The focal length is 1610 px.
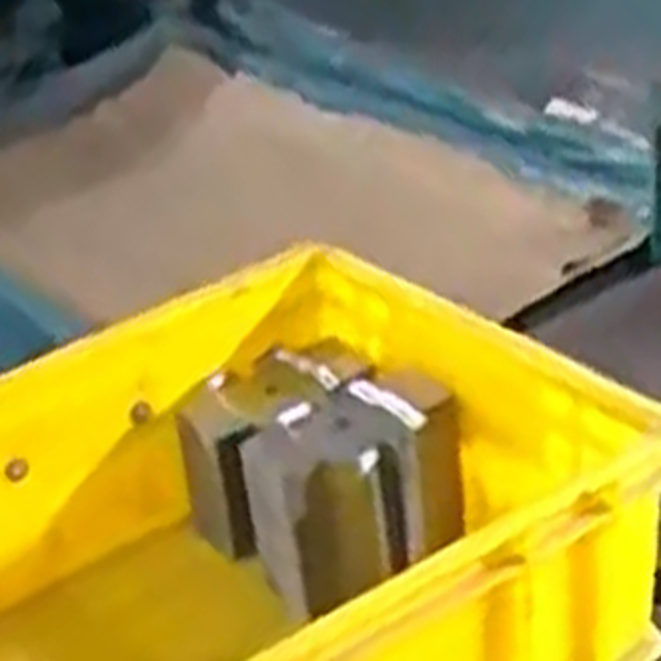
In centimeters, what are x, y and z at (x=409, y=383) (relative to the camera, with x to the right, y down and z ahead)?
(4.2, 2.9, 86.2)

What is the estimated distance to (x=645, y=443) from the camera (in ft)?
2.301

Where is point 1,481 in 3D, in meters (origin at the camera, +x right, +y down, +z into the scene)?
(-0.169, 0.077, 0.811)

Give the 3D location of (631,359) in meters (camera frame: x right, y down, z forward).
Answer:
(0.184, 0.019, 0.997)

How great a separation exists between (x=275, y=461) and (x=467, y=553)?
0.203m

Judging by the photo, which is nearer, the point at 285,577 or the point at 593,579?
the point at 593,579

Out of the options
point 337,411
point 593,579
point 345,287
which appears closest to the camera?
point 593,579

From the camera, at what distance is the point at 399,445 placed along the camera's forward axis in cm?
80.4

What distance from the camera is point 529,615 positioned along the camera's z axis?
2.258 feet

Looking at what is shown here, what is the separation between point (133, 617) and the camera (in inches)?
33.44

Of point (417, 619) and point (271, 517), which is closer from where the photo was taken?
point (417, 619)

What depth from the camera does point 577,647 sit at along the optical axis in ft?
2.384

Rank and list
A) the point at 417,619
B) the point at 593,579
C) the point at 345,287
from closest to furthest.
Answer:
the point at 417,619 → the point at 593,579 → the point at 345,287

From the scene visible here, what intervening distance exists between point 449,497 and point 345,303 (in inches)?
5.42

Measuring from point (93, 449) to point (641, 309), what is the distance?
430mm

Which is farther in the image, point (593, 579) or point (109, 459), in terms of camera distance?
point (109, 459)

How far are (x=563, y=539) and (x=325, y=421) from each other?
0.172 m

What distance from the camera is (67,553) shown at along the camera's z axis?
84.1 cm

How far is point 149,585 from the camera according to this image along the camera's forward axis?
0.853 m

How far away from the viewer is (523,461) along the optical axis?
876 mm

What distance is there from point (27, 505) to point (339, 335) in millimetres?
208

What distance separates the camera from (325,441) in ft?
2.667

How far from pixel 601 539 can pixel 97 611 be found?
0.287m
